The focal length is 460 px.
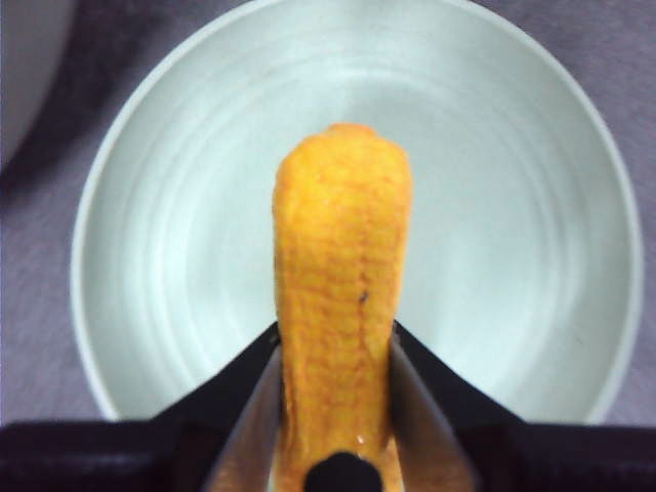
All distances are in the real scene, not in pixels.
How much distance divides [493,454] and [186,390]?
5.46 inches

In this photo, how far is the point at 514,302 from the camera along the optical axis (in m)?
0.20

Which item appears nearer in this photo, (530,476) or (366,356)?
(530,476)

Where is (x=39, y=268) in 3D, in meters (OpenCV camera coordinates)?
(-0.112, 0.009, 0.175)

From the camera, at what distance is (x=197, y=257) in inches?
6.98

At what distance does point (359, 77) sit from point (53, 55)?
0.10 metres

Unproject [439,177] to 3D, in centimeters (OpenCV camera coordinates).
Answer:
(4.2, -2.7, 18.7)

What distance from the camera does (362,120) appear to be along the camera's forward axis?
0.595 ft

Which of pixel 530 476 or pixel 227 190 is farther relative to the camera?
pixel 227 190

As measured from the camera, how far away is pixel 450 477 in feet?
0.27

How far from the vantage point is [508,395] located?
19.7cm

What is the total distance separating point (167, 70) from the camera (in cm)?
14.9

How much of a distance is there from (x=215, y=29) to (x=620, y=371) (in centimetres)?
19.2

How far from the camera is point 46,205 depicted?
0.17 m

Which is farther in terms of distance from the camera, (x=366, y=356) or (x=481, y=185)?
(x=481, y=185)

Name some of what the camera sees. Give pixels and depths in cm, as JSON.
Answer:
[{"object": "corn", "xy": [343, 309], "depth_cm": 10.2}]

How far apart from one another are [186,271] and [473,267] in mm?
115

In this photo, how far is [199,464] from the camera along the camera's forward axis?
0.225 ft
